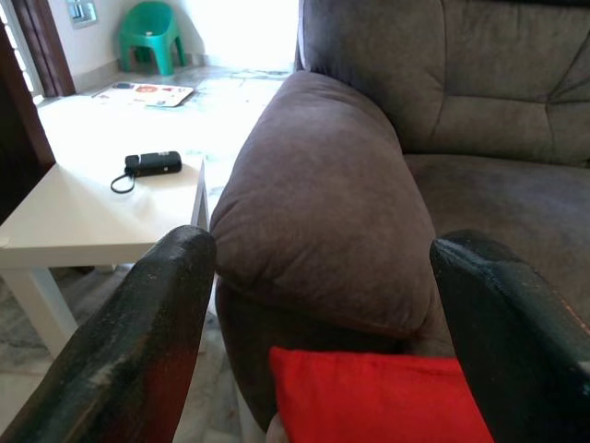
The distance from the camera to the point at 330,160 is 45.0 centimeters.
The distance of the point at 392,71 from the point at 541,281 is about 78.4 centimeters.
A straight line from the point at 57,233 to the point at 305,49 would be 62.5 centimeters long.
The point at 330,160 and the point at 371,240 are 12.6 centimeters apart.
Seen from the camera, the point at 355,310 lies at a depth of 36.8 centimeters.
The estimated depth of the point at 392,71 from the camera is 77.1 centimeters.
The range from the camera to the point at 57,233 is 67.9 centimeters.
